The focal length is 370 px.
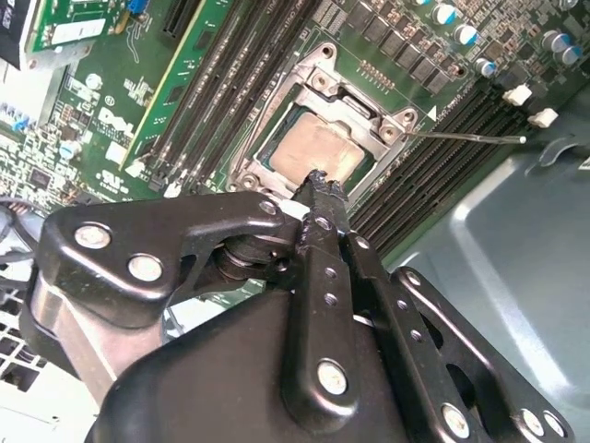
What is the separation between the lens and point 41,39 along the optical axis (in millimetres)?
121

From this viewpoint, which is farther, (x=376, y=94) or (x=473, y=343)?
(x=376, y=94)

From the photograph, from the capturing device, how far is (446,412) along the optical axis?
6.5 centimetres

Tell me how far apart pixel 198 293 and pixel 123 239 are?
32 millimetres

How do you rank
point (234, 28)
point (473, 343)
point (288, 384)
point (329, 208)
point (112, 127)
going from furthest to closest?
point (112, 127)
point (234, 28)
point (329, 208)
point (473, 343)
point (288, 384)

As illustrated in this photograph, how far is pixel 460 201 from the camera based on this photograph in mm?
226

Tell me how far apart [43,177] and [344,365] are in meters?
0.23

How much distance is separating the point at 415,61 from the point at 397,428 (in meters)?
0.17

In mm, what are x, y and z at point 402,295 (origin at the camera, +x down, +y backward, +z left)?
(20, -98, -29)

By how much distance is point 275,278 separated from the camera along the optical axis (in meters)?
0.11

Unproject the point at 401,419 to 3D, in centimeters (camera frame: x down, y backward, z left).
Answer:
(3.8, -6.9, -2.1)

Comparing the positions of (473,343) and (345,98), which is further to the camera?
(345,98)

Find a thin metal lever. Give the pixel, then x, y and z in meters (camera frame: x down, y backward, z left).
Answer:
(461,137), at (-0.045, -0.201, -0.093)

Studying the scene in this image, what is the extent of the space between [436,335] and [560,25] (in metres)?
0.17

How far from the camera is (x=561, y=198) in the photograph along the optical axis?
0.17 metres

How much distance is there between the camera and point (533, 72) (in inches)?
7.25

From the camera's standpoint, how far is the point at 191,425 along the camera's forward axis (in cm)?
5.2

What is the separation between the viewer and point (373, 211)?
23.0 centimetres
